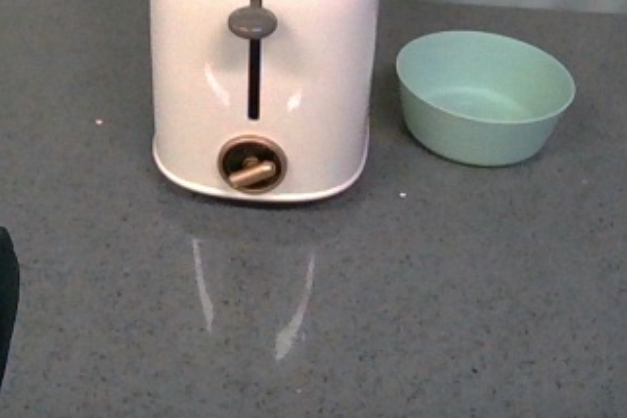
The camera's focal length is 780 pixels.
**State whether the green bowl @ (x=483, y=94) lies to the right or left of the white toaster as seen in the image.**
Right

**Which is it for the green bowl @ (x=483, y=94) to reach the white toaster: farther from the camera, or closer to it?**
Closer

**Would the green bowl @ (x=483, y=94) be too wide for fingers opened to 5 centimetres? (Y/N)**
Y

